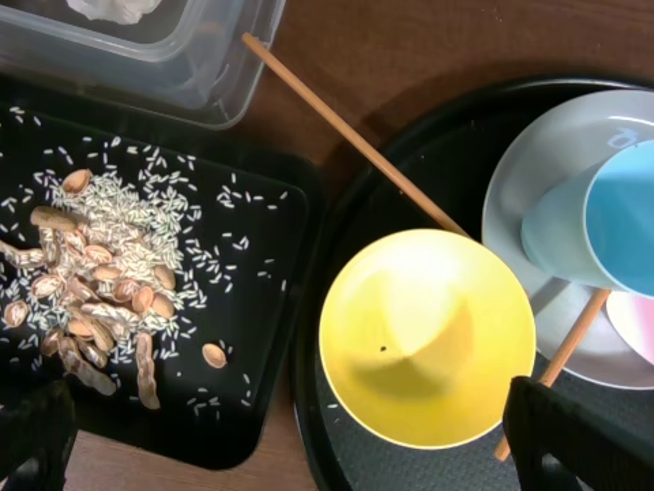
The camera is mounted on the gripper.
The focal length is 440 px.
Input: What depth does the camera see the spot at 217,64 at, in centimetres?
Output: 28.7 centimeters
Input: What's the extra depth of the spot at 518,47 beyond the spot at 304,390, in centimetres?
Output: 4.8 centimeters
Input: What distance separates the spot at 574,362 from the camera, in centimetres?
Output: 29.0 centimeters
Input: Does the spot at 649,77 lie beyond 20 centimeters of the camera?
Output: Yes
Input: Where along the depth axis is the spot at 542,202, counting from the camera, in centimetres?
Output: 28.2 centimeters
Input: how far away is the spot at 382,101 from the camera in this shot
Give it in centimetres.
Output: 30.9 centimeters
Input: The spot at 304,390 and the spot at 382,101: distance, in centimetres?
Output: 19.9 centimeters
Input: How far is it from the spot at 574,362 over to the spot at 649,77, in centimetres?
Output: 20.5 centimeters
